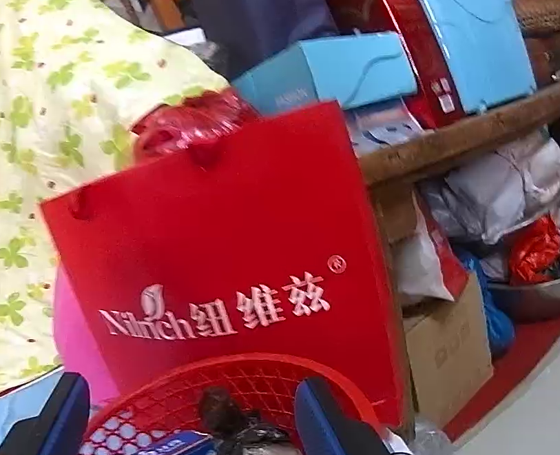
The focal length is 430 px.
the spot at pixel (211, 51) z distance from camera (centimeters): 81.7
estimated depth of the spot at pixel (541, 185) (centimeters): 95.7
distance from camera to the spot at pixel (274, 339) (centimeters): 37.0
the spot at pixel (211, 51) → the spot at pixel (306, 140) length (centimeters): 57.1
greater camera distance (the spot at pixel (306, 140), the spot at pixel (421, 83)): spot at pixel (421, 83)
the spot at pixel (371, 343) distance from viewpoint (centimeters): 36.7
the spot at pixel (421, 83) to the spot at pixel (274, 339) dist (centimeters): 54.6
